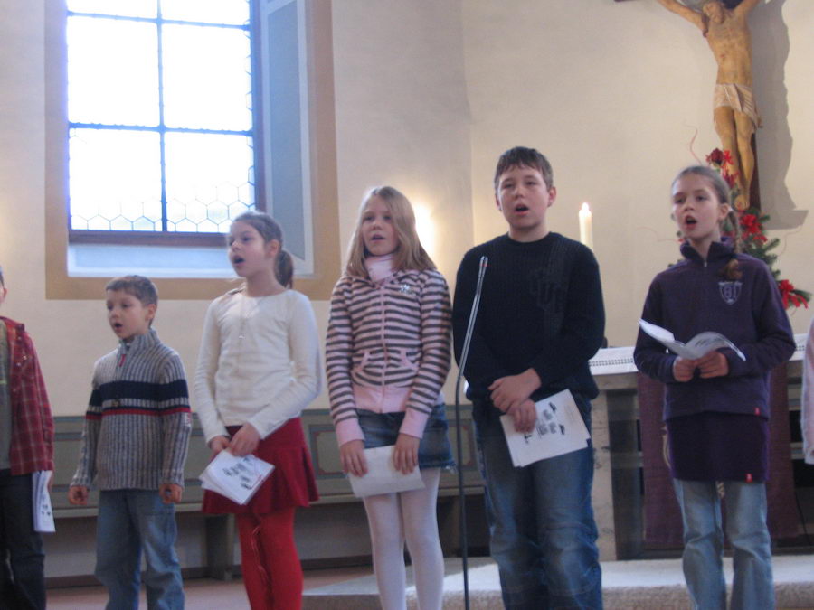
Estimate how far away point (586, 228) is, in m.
4.63
